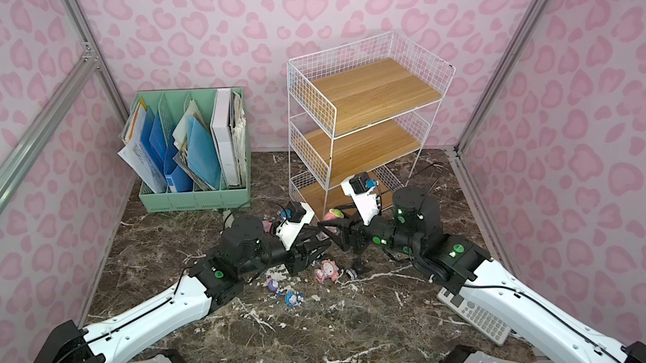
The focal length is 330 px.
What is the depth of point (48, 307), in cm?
80.8
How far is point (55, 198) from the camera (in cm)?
83.5
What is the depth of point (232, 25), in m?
0.933
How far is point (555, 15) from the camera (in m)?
0.843
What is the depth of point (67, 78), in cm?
86.2
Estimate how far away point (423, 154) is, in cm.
122.2
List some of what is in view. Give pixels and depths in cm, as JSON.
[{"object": "blue Doraemon figurine", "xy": [292, 299], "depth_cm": 85.9}, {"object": "papers and folders", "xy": [198, 155], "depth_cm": 95.7}, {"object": "white calculator", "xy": [471, 322], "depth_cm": 82.0}, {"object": "mint green file organizer", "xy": [203, 199], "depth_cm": 103.1}, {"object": "aluminium frame profile", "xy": [5, 186], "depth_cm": 63.6}]
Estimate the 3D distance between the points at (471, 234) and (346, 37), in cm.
69.1
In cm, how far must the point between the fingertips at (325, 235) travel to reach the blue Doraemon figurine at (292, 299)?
24.7
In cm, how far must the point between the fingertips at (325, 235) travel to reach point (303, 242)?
8.2
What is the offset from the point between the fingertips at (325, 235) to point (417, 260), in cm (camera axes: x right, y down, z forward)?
13.1, 1.2, -16.5
